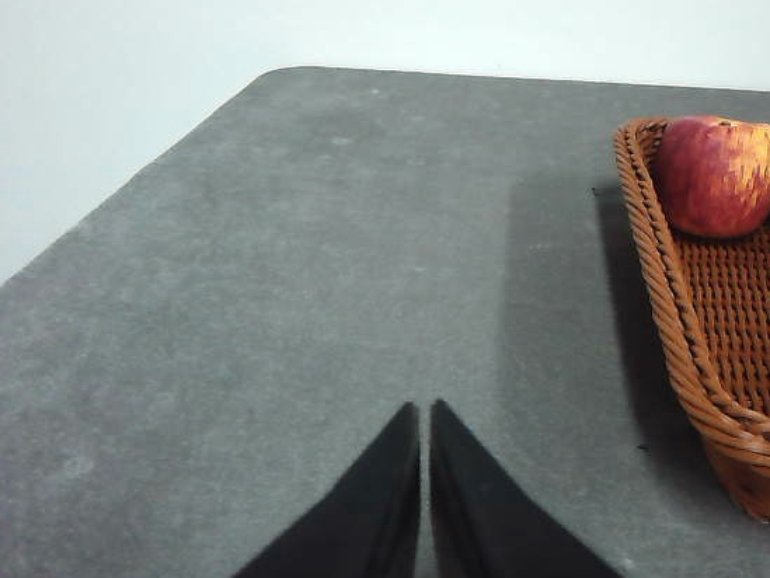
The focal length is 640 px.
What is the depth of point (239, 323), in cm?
32.9
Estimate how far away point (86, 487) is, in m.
0.24
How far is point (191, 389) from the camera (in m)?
0.29
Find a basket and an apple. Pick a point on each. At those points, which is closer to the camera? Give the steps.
Basket: at (759, 337), depth ≈ 31.4 cm
Apple: at (716, 169), depth ≈ 35.6 cm
Depths: 31.4 < 35.6
Closer to the camera: basket
